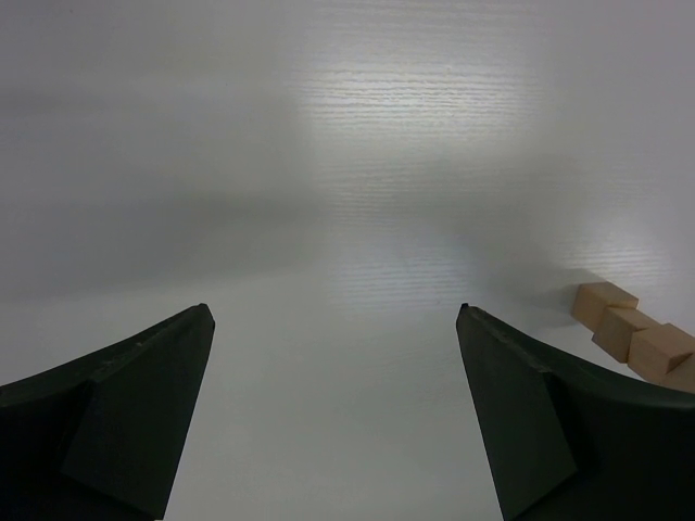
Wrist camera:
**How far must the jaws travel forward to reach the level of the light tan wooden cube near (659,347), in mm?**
~48 millimetres

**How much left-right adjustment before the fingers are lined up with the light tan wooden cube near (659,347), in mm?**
204 millimetres right

